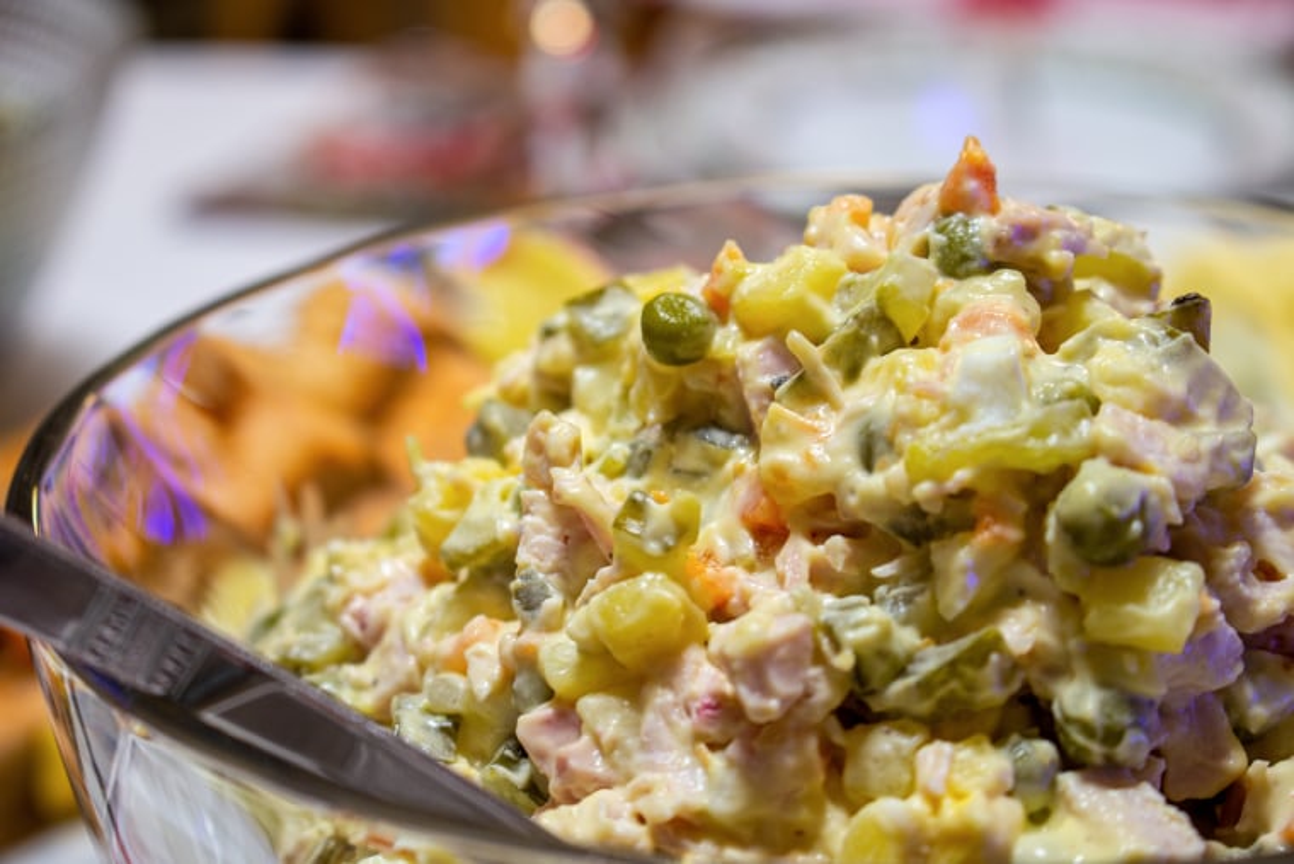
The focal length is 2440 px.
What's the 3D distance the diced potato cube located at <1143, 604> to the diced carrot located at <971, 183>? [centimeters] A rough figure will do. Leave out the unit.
6
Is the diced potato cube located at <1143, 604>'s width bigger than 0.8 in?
nope
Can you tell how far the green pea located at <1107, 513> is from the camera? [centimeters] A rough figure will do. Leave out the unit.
23
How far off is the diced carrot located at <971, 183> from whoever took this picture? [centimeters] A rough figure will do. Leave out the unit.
27
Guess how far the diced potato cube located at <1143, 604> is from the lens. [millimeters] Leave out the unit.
238
